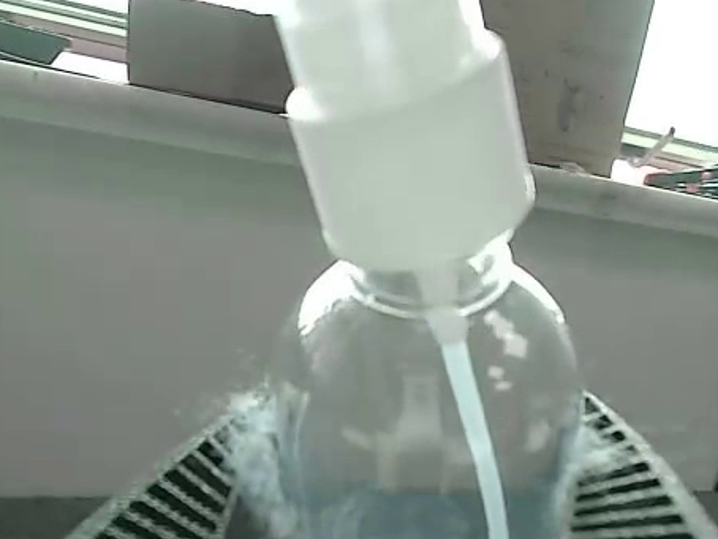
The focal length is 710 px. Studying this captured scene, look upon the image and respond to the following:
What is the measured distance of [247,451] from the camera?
111mm

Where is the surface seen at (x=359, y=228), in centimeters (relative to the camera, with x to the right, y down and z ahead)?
(0.0, -0.5, 8.7)

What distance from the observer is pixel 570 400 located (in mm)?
105

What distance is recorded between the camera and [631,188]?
0.55 metres

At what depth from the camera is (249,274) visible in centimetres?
47.7

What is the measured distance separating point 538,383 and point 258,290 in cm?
39.2

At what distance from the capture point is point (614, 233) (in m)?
0.59

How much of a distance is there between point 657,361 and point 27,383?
505 millimetres

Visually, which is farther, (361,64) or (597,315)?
(597,315)

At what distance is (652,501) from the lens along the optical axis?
8.7cm

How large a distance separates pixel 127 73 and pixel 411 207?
37.0 centimetres

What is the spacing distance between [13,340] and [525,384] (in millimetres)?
403

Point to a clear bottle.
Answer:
(370,462)

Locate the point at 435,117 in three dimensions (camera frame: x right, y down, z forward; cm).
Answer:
(0.8, -1.6, 7.8)

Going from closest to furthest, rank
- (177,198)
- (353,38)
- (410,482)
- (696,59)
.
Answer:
1. (353,38)
2. (410,482)
3. (177,198)
4. (696,59)

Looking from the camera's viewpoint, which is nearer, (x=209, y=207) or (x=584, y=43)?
(x=209, y=207)

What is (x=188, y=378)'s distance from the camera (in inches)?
18.65

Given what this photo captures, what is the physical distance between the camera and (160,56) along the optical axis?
1.335 feet
